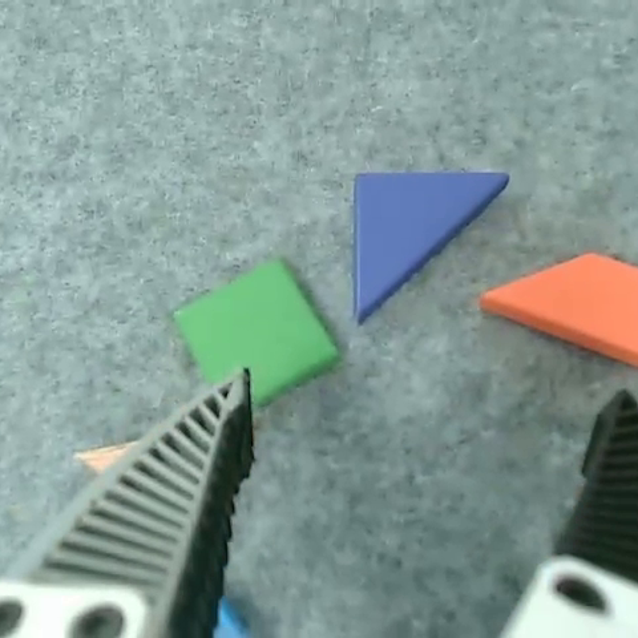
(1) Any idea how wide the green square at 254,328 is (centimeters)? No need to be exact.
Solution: Around 3 centimeters, I'd say.
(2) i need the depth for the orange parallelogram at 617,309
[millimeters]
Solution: The orange parallelogram at 617,309 sits about 154 millimeters away.
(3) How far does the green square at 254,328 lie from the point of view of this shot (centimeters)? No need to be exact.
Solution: Somewhere near 16 centimeters.
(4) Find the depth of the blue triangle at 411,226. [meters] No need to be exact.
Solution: The camera is 0.17 meters from the blue triangle at 411,226.
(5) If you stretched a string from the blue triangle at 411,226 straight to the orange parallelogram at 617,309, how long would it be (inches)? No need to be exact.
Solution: Just about 2 inches.
